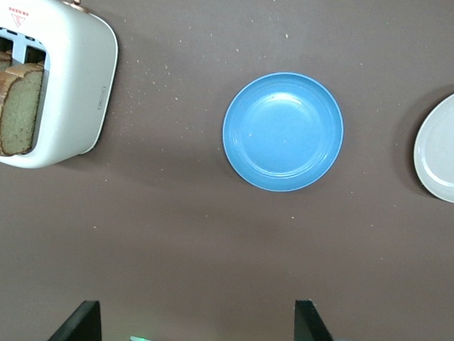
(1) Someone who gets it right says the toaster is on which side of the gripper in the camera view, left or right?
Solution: Left.
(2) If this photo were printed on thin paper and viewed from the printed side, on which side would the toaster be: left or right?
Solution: Left.
